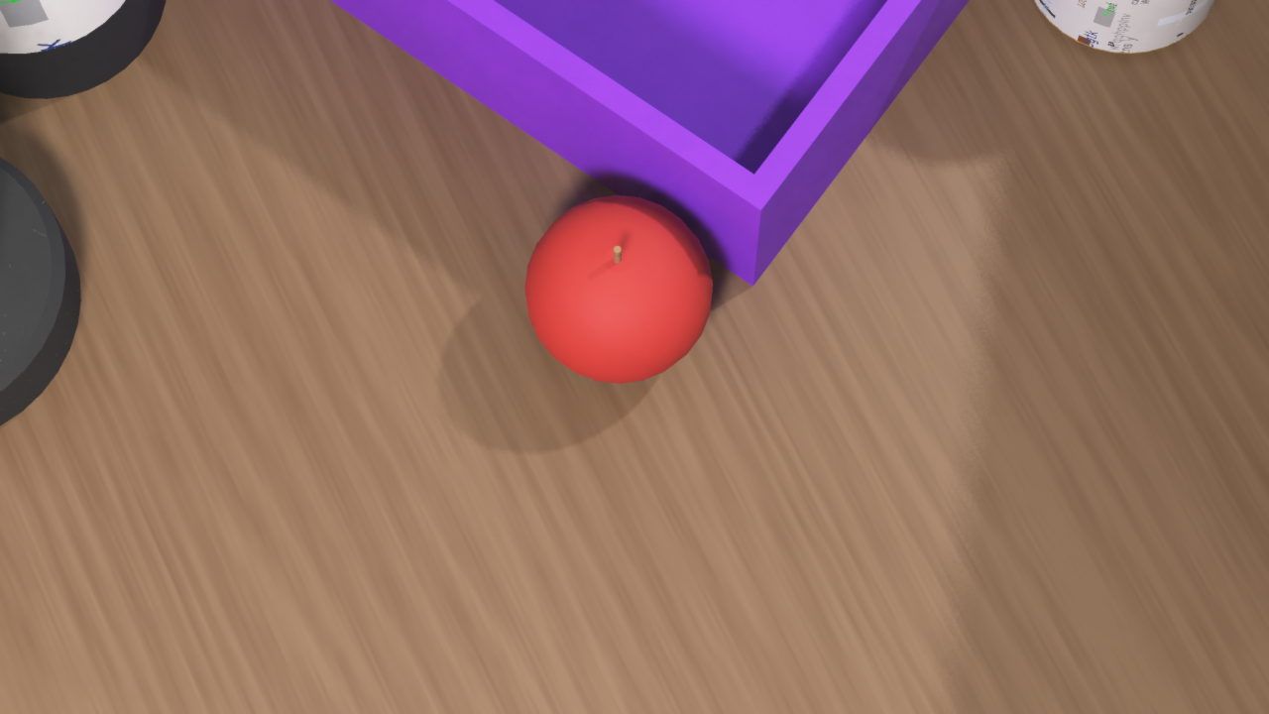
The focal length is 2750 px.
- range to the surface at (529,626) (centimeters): 94.2
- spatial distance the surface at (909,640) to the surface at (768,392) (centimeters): 10.0
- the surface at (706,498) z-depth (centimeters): 95.6
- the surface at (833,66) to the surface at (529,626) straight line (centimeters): 23.4
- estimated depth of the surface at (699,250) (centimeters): 93.8
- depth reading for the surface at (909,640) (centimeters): 94.0
